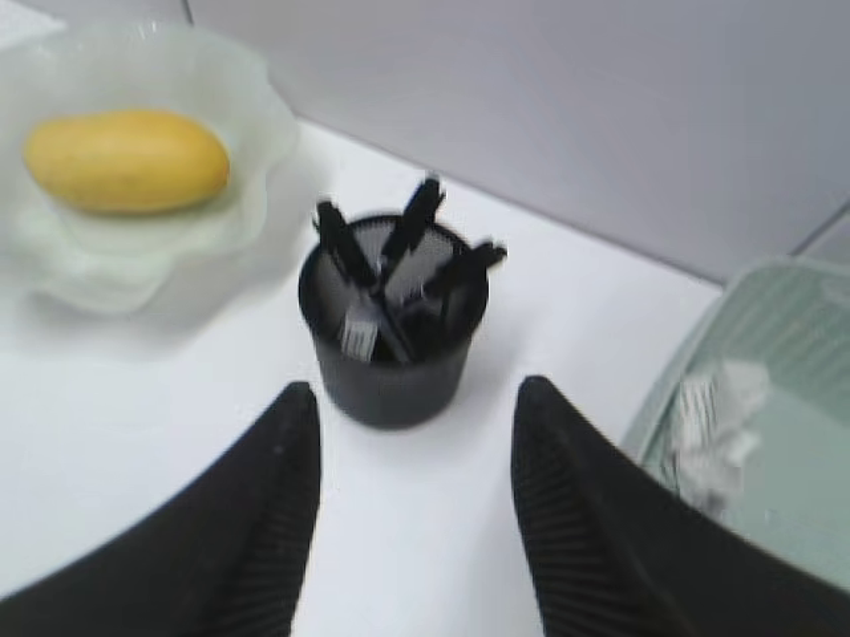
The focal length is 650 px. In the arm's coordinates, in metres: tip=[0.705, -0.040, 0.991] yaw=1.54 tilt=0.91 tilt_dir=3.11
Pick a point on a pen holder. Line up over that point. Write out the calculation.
Pen holder: at (385, 392)
Where the gripper would land: (411, 558)
Error right in the picture ~ -0.012 m
Error up in the picture ~ 0.066 m
Picture right, in the arm's axes = (cos(yaw), sin(yaw)) = (cos(1.54), sin(1.54)) = (0.031, 1.000)
Picture up, in the arm's axes = (-sin(yaw), cos(yaw)) = (-1.000, 0.031)
Move = error right * picture right + error up * picture up = -0.012 * (0.031, 1.000) + 0.066 * (-1.000, 0.031) = (-0.066, -0.010) m
New position = tip + move = (0.705, -0.040) + (-0.066, -0.010) = (0.639, -0.050) m
Length of the move = sqrt((-0.066)**2 + (-0.010)**2) = 0.067 m
Lined up before the move (within 0.02 m)? 0.067 >= 0.02, so no
